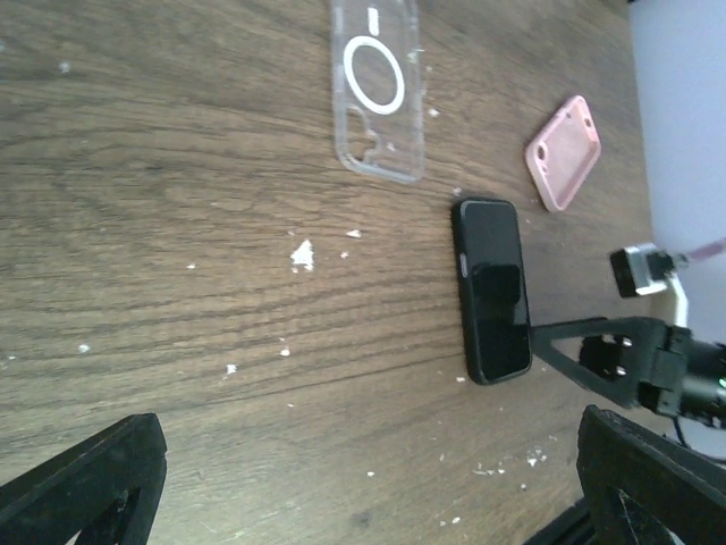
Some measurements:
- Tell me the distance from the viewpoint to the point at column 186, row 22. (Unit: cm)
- 23.4 centimeters.
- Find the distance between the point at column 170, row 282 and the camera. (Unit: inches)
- 8.6 inches.
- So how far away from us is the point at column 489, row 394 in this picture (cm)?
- 37.4 centimeters.
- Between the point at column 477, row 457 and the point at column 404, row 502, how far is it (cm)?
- 8.3 centimeters.
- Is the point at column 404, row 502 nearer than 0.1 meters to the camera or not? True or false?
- False.
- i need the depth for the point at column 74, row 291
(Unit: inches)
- 7.5 inches.
